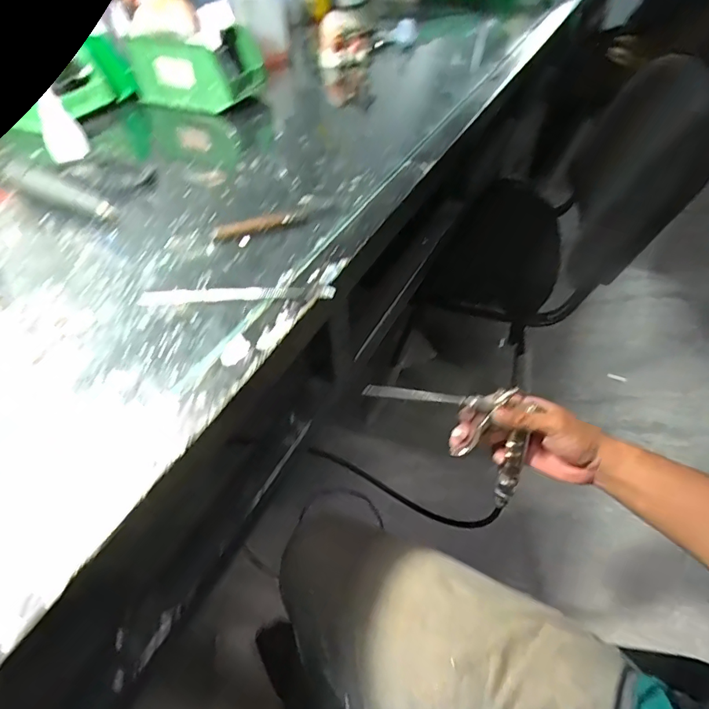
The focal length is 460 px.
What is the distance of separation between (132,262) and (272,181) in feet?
0.620

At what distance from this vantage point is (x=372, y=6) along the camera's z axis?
1.326m

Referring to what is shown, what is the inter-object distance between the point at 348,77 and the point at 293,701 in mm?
1056

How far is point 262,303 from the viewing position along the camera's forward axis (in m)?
0.372

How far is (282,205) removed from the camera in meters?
0.498

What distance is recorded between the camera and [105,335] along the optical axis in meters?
0.349

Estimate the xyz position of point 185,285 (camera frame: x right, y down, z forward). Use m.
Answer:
(-0.142, -0.058, 0.385)

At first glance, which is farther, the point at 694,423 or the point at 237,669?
the point at 694,423

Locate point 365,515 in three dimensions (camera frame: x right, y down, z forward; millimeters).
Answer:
(27, 383, 1093)

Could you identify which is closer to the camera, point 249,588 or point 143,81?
point 143,81

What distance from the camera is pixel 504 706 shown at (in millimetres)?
354

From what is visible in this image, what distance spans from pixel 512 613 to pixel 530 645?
31 millimetres

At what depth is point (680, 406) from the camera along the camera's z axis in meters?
1.201

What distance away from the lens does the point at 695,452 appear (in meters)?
1.105

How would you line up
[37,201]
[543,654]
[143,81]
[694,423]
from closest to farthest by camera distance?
1. [543,654]
2. [37,201]
3. [143,81]
4. [694,423]

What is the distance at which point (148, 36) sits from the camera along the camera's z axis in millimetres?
620

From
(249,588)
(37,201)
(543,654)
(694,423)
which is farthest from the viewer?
(694,423)

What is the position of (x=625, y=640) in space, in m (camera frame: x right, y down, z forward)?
(0.529, 0.557, 0.894)

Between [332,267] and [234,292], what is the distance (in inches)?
3.42

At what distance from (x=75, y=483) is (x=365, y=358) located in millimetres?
739

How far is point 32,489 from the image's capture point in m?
0.274

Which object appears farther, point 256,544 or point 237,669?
point 256,544

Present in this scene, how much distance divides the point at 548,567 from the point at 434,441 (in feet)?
1.163
